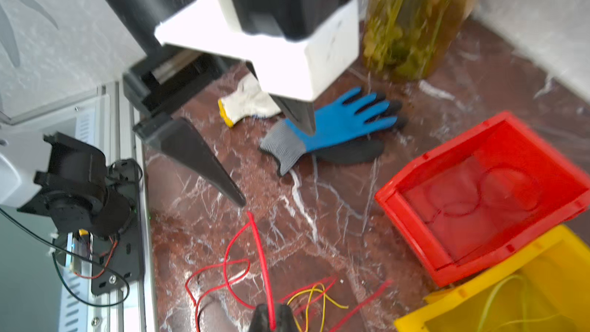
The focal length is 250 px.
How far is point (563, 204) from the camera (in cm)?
27.5
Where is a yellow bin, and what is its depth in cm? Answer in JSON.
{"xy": [533, 328], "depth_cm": 27.0}
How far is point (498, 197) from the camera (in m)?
0.336
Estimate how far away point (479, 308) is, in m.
0.284
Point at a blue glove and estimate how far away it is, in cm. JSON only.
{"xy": [344, 122], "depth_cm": 39.7}
